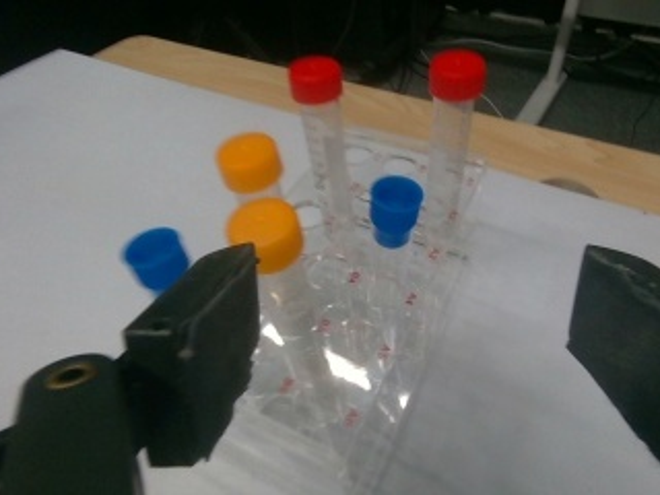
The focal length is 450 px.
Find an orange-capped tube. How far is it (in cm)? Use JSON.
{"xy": [267, 232], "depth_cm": 12.2}
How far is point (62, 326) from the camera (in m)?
0.251
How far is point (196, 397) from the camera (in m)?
0.068
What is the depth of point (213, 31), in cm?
142.3
